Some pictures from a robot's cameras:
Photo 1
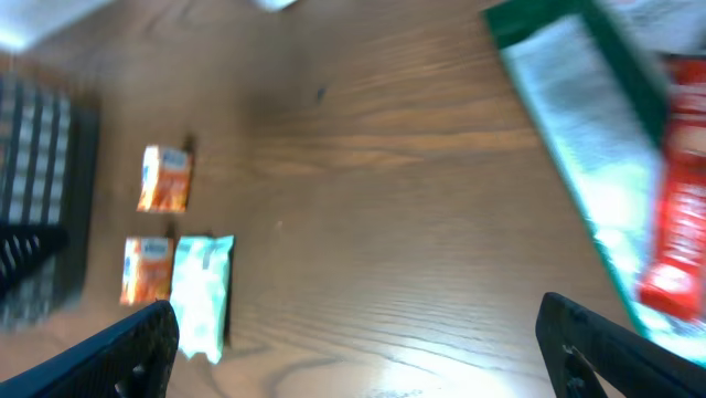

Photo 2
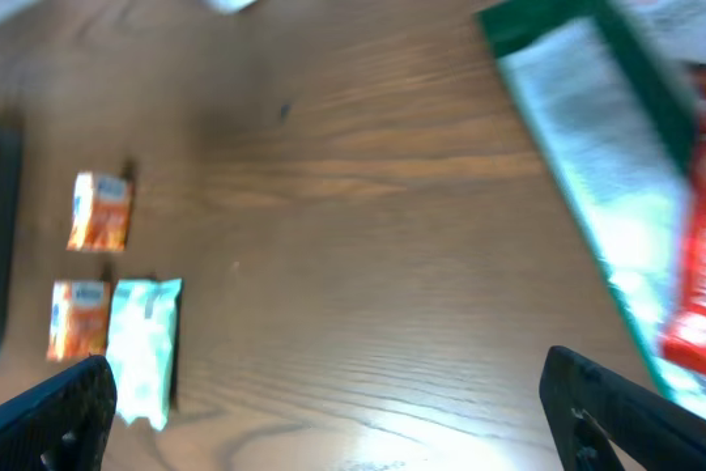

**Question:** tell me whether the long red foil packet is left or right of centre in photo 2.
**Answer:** Right.

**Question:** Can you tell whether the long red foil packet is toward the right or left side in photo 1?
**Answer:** Right.

